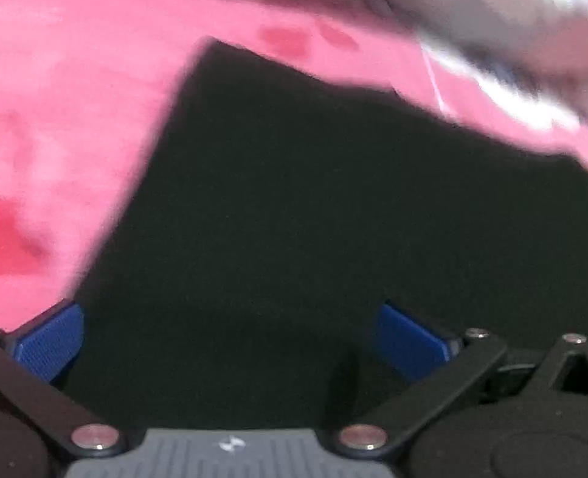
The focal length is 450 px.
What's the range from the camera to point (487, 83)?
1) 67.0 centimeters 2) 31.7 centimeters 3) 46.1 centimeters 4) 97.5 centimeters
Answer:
3
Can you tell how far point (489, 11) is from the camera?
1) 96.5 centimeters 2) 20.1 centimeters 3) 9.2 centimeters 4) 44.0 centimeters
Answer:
4
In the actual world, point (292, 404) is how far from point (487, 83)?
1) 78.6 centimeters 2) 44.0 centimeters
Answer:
2
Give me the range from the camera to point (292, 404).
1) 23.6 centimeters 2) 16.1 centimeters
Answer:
2
